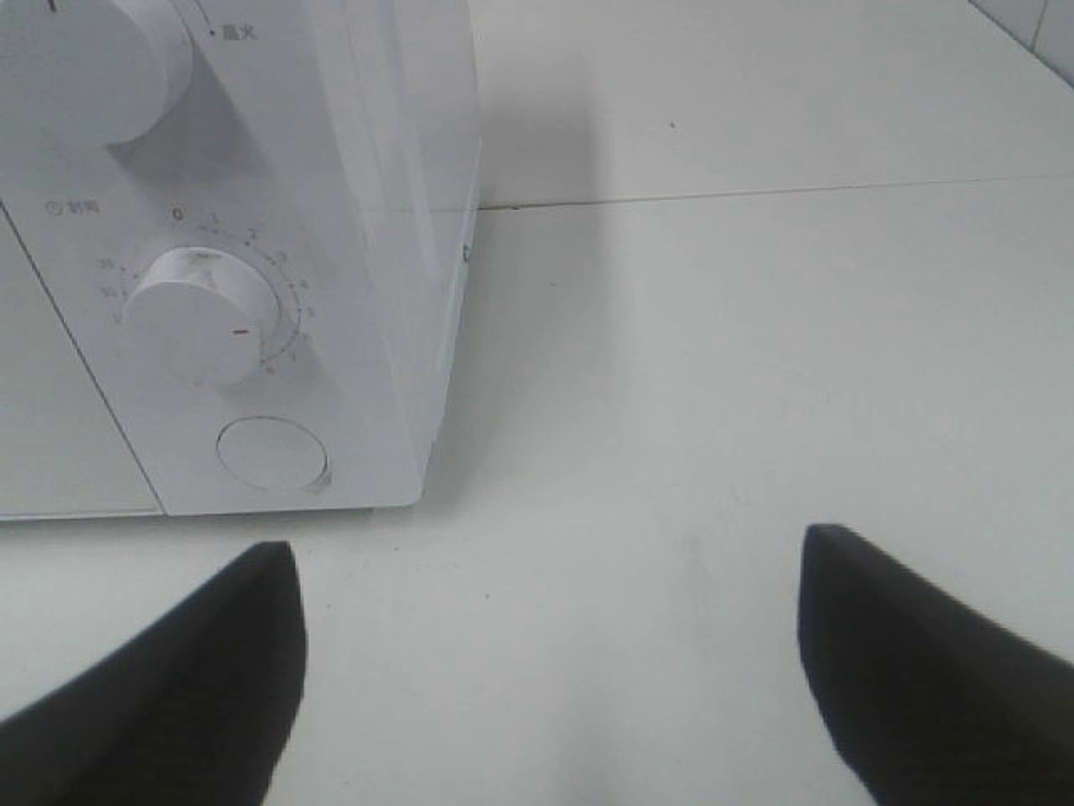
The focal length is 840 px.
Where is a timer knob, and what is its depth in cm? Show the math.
Location: (203, 321)
Edges: (176, 373), (237, 257)
Apparent size = √((237 − 176)² + (373 − 257)²) = 131 px
Actual size ≈ 3.8 cm
Depth = focal length × actual size ÷ apparent size = 840 × 3.8 ÷ 131 = 24.4 cm
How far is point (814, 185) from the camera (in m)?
0.534
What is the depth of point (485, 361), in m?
0.391
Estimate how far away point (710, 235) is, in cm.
48.5
